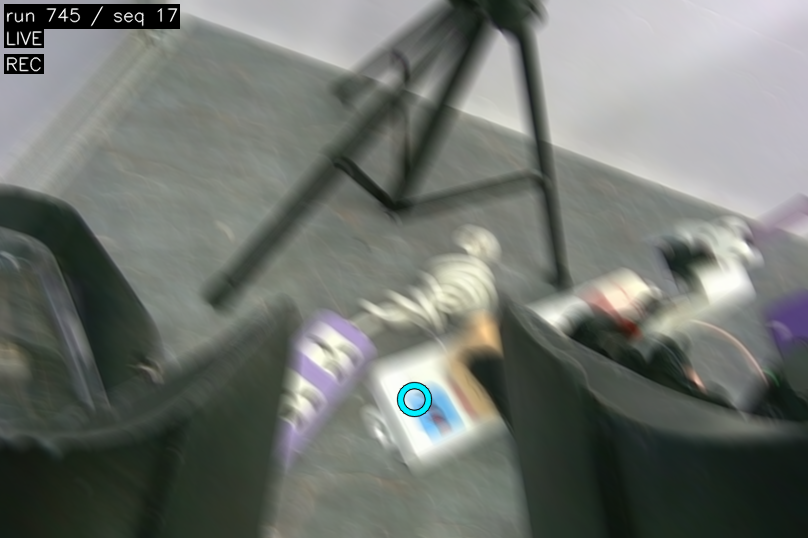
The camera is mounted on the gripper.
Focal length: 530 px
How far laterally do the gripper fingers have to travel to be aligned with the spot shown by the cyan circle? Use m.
0.010 metres right

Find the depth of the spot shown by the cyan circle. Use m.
0.412 metres

